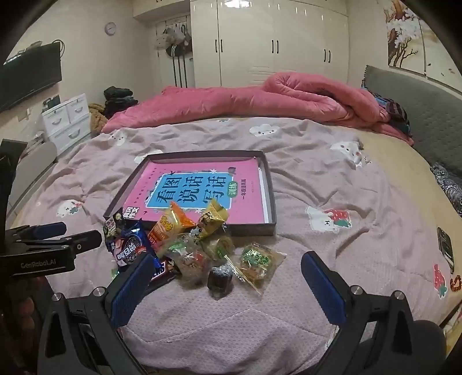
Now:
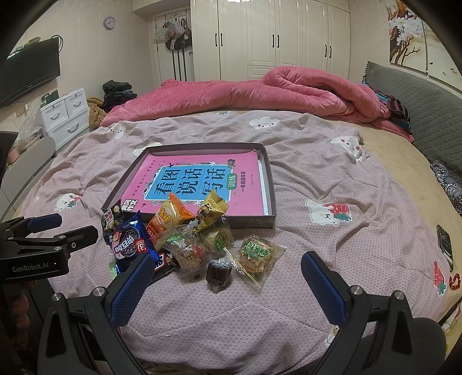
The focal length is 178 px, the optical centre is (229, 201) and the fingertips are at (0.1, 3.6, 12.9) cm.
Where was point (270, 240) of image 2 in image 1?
[270, 247]
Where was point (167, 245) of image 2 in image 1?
[169, 253]
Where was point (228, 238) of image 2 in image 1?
[229, 246]
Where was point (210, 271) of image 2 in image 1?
[211, 278]
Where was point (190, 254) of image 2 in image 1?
[191, 262]
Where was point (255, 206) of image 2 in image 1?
[255, 214]
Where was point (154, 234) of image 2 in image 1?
[156, 241]
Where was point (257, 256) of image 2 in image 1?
[257, 263]
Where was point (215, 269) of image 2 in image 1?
[216, 276]
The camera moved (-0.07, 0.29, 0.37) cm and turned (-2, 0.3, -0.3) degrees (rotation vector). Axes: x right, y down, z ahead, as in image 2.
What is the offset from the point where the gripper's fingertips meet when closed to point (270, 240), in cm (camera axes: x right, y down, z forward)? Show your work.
Match in image 1: (270, 247)
Lens distortion: small
Without the rotation = (270, 247) rotated by (2, -0.3, 0.3) degrees = (268, 241)
Parallax in x = 268 - 270 = -2 px, too small to triangulate
Estimated depth ≈ 24.5 cm
Right of the camera ≈ 5.9 cm
Down from the camera ≈ 5.5 cm
Offset = (right, down, depth) - fingertips = (5.9, 5.5, 24.5) - (0.1, 3.6, 12.9) = (5.8, 1.9, 11.6) cm
Would the fingertips close on that exact spot? no
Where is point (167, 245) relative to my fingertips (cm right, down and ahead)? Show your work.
Match in image 1: (169, 253)
Lens distortion: small
Without the rotation = (169, 253) rotated by (2, -0.3, 0.3) degrees = (168, 246)
Parallax in x = 168 - 167 = 1 px, too small to triangulate
Estimated depth ≈ 19.9 cm
Right of the camera ≈ -7.3 cm
Down from the camera ≈ 5.2 cm
Offset = (right, down, depth) - fingertips = (-7.3, 5.2, 19.9) - (0.1, 3.6, 12.9) = (-7.4, 1.6, 7.0) cm
Would the fingertips close on that exact spot? no
